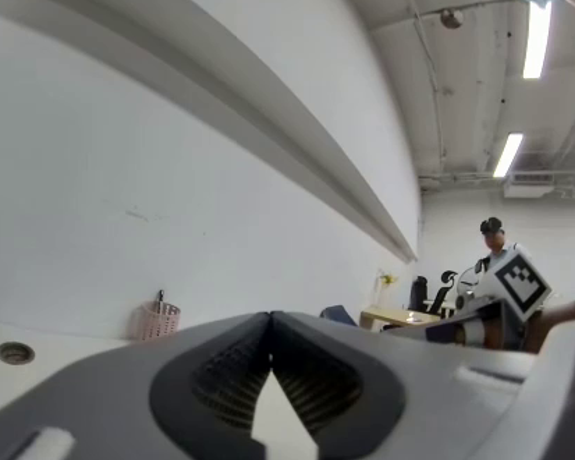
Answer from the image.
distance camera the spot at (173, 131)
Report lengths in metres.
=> 0.434 metres
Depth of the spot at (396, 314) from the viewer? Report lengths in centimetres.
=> 169.2 centimetres
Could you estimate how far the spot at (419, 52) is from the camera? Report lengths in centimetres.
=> 150.5 centimetres
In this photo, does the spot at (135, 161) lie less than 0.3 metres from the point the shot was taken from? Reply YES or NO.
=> NO
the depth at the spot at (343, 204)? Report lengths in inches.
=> 47.5 inches
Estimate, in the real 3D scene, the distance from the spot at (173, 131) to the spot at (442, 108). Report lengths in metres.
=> 3.066 metres
